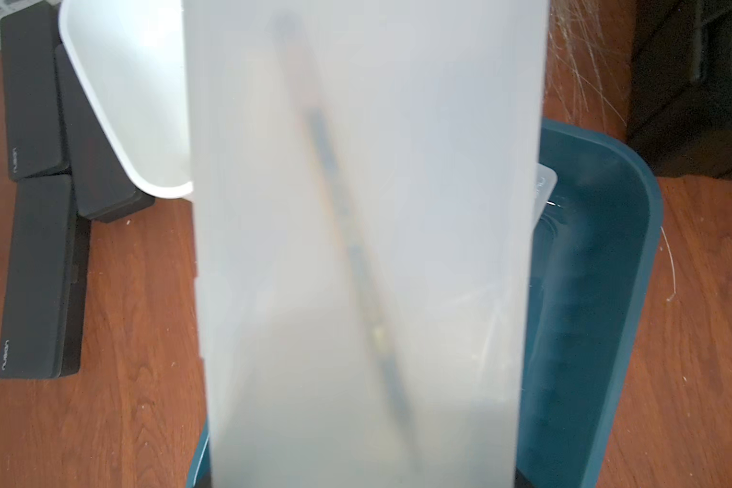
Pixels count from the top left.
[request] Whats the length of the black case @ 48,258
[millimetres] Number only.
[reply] 195
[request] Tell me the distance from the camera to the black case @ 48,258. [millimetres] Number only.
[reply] 329
